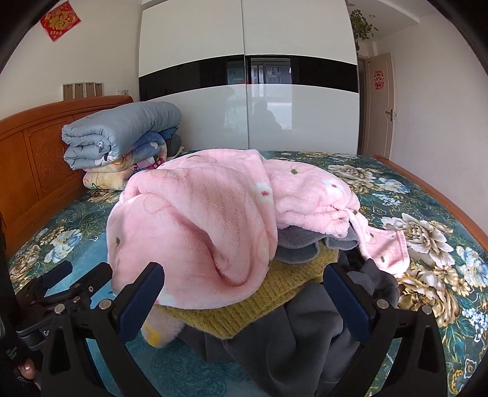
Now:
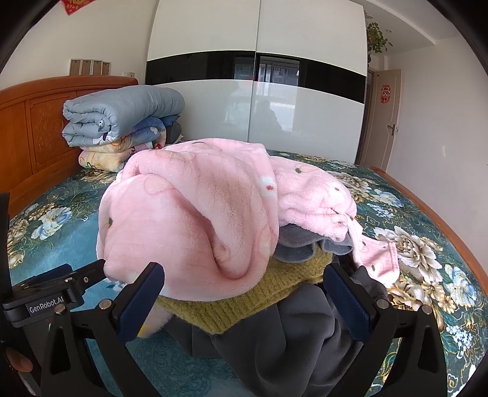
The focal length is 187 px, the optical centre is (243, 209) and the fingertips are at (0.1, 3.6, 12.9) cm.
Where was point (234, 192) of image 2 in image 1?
[227, 203]
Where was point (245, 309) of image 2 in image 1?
[252, 312]
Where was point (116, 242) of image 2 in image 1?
[124, 260]
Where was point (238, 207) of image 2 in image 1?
[232, 217]
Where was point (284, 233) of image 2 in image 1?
[286, 235]
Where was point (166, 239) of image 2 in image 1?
[168, 253]
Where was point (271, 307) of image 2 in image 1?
[278, 309]
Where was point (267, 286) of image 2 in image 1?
[273, 289]
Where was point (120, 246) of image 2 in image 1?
[128, 263]
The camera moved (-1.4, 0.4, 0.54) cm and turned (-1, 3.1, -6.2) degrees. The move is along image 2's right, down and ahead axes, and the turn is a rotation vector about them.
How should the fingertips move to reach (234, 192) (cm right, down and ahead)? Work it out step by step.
In image 1: (227, 203)
Lens distortion: small
With the camera's turn undone = (227, 203) rotated by (1, -3.1, 6.2) degrees = (218, 197)
Parallax in x = 218 - 234 = -16 px
Pixels from centre = 218 - 243 = -25 px
Depth = (focal length * move right - pixels from centre * move ahead) / parallax = (187 * (-1.4) - (-25) * 0.54) / (-16) = (-261.8 - (-13.5)) / (-16) = -248.3 / (-16) = 15.5 cm
Right of the camera = (x - centre x) * depth / focal length = (234 - 243) * 15.5 / 187 = -0.7 cm
Down from the camera = (y - centre y) * depth / focal length = (192 - 209) * 15.5 / 187 = -1.4 cm
Offset = (right, down, depth) - fingertips = (-0.7, -1.4, 15.5) - (0.1, 3.6, 12.9) = (-0.8, -5.0, 2.6) cm
Between the fingers? no
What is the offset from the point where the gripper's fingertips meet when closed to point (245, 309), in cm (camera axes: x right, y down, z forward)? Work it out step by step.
In image 1: (252, 312)
Lens distortion: large, but it has little effect on this depth
With the camera's turn undone = (252, 312) rotated by (1, -3.1, 6.2) degrees = (231, 308)
Parallax in x = 231 - 245 = -14 px
Pixels from centre = 231 - 243 = -12 px
Depth = (focal length * move right - pixels from centre * move ahead) / parallax = (187 * (-1.4) - (-12) * 0.54) / (-14) = (-261.8 - (-6.48)) / (-14) = -255.32 / (-14) = 18.2 cm
Right of the camera: about 0.3 cm
Down from the camera: about 10.7 cm
Offset = (right, down, depth) - fingertips = (0.3, 10.7, 18.2) - (0.1, 3.6, 12.9) = (0.2, 7.1, 5.3) cm
Between the fingers? no
